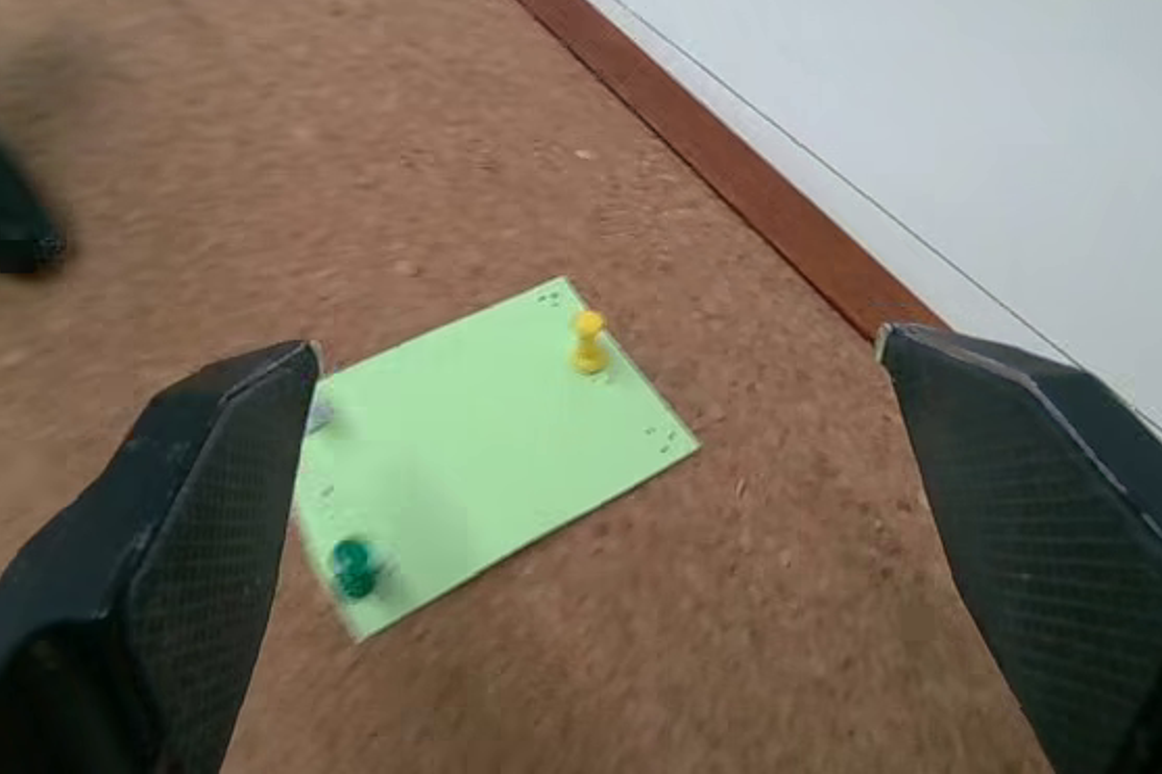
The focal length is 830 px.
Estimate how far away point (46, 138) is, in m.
0.212
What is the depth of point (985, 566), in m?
0.081
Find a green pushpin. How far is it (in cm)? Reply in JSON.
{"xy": [353, 568], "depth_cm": 14.4}
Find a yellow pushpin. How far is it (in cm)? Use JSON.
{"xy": [587, 343], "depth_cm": 17.1}
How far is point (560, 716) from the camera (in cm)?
13.5
